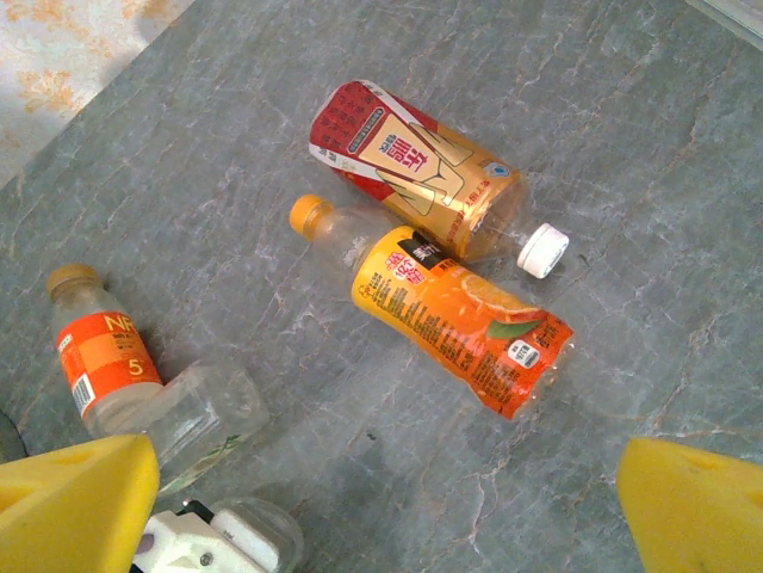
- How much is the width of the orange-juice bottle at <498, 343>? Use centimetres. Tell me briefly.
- Just about 5.5 cm.
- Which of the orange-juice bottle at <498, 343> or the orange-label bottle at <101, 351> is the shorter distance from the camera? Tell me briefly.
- The orange-juice bottle, it seems.
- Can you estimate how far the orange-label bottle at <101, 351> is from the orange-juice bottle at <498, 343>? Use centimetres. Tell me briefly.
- 29.0 cm
